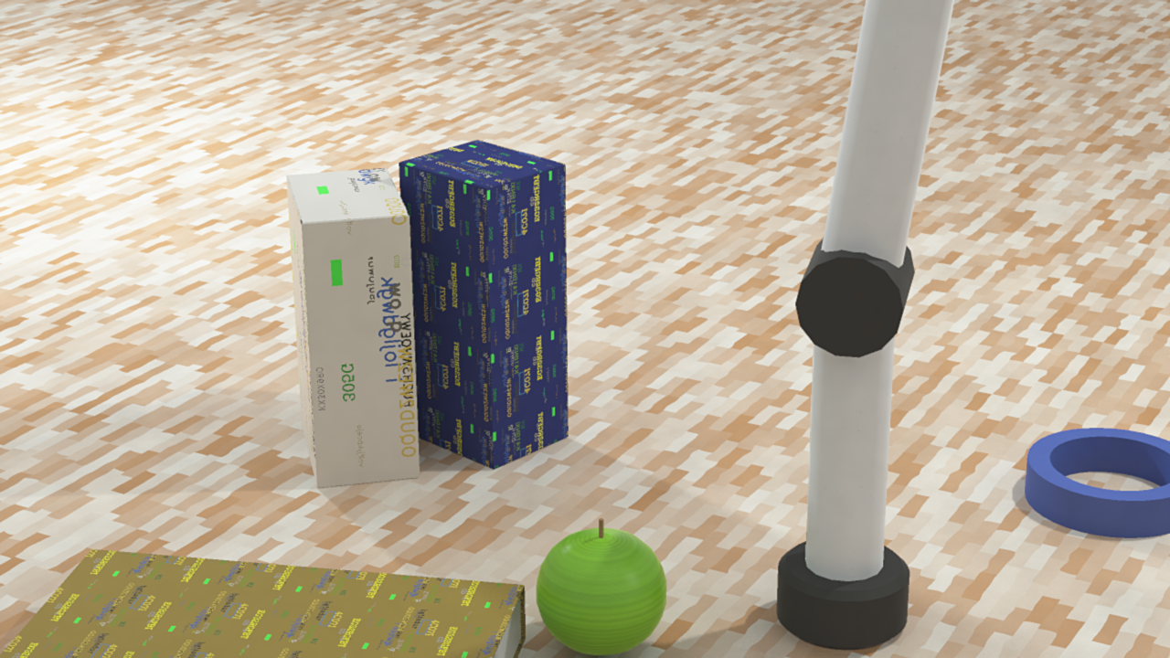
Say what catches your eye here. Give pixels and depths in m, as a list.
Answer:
- box (488, 300): 1.244 m

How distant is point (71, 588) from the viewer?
1080 mm

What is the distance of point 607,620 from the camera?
41.06 inches

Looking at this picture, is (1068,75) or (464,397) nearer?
(464,397)

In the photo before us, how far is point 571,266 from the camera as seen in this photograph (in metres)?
1.63

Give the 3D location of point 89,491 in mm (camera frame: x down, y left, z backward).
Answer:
(99, 302, -1261)

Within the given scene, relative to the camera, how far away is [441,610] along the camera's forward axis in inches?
41.55

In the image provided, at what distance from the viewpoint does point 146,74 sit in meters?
2.20

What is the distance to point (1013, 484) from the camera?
126.1 centimetres

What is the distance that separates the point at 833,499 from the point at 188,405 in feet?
1.67

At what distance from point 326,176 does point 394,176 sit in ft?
1.89

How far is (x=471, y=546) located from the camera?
1.19m

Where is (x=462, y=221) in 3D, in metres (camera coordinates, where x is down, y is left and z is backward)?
(-0.064, 0.073, -1.241)

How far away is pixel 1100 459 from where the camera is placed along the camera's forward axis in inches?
50.16

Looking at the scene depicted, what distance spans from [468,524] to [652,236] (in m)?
0.53

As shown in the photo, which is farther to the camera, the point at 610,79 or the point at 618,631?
the point at 610,79

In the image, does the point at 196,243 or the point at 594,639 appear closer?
the point at 594,639

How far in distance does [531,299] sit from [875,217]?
322 mm
